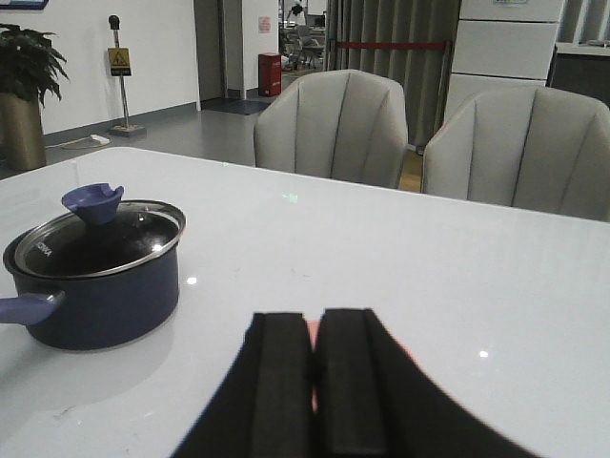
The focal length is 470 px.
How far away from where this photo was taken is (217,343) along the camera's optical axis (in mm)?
491

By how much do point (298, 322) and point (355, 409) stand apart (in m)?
0.031

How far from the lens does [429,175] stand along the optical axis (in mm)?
1249

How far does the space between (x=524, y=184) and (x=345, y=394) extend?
4.319ft

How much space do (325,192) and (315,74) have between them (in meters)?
0.697

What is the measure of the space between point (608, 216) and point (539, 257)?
0.553m

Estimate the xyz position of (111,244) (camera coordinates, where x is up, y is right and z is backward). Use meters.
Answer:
(-0.027, -0.191, -0.471)

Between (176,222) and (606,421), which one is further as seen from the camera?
(176,222)

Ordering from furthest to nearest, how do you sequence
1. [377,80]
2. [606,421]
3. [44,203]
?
[377,80] → [44,203] → [606,421]

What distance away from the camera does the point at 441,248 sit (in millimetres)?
708

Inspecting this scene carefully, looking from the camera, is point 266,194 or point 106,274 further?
point 266,194

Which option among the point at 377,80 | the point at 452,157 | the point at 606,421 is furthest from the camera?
the point at 377,80

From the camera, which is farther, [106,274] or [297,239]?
[297,239]

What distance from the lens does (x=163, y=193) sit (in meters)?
0.885

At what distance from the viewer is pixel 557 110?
3.986 ft

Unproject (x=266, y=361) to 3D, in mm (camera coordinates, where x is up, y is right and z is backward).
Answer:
(-29, -7, -96)

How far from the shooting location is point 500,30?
2.897 meters

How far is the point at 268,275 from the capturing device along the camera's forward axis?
0.620 m

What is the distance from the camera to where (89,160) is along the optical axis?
1.052 m

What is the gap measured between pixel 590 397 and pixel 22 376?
1.729ft

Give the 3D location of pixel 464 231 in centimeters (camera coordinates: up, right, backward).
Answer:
(-2.1, 26.3, -76.4)

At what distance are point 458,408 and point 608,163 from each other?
4.037 ft

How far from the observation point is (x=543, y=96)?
1.245 meters
